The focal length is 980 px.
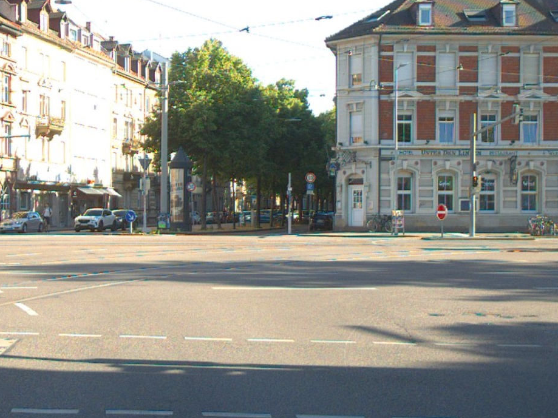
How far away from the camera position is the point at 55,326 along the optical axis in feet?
36.8

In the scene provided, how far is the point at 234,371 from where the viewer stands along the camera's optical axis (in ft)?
28.5

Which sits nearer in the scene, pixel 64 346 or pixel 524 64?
pixel 64 346

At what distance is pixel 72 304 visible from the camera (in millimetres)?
13402

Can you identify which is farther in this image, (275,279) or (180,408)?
(275,279)

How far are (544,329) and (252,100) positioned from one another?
189 feet

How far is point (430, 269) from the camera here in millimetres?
21887

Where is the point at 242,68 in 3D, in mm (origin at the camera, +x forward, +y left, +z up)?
(70656, 2652, 9679)

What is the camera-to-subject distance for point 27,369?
27.5 feet

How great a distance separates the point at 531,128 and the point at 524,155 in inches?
71.7

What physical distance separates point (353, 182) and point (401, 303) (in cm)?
4538

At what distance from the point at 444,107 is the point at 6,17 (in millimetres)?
35540

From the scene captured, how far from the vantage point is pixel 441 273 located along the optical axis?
20987 millimetres

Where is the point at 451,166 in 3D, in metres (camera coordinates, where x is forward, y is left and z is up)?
(59.33, -10.11, 2.41)

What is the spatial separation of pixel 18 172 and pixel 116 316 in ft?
214

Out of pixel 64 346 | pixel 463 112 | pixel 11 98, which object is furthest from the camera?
pixel 11 98

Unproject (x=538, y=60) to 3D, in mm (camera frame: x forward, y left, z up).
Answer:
(60162, -15300, 8393)

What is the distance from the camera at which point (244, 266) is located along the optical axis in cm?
2198

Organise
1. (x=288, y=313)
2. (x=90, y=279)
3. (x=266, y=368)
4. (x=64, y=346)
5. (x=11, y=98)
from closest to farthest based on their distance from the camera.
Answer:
(x=266, y=368), (x=64, y=346), (x=288, y=313), (x=90, y=279), (x=11, y=98)

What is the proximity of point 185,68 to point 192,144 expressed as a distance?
5.22 m

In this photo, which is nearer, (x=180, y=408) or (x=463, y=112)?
(x=180, y=408)

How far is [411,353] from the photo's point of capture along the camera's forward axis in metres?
10.2

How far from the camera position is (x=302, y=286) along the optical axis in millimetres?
17527
